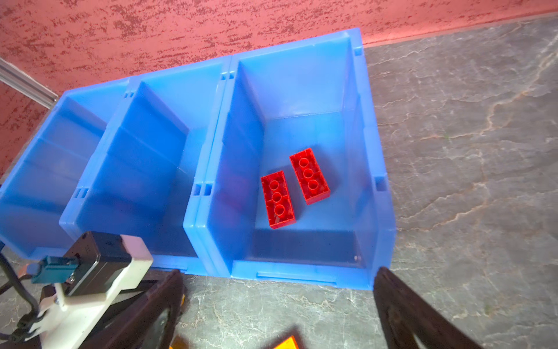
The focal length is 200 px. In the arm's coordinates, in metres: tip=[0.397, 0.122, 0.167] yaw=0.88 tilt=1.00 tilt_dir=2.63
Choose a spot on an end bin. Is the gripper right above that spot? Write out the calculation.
End bin: at (301, 275)
Where the gripper would land: (303, 283)
Error right in the picture ≈ 0.000 m
Error up in the picture ≈ 0.006 m
Picture right, in the arm's axes = (cos(yaw), sin(yaw)) = (cos(0.88), sin(0.88)) = (0.637, 0.771)
Picture up, in the arm's axes = (-sin(yaw), cos(yaw)) = (-0.771, 0.637)
Move = error right * picture right + error up * picture up = 0.000 * (0.637, 0.771) + 0.006 * (-0.771, 0.637) = (-0.005, 0.004) m
New position = tip + move = (0.397, 0.122) + (-0.005, 0.004) = (0.392, 0.126) m
Length of the move = sqrt((-0.005)^2 + 0.004^2) = 0.006 m
Lined up (within 0.02 m)? 0.006 < 0.02, so yes
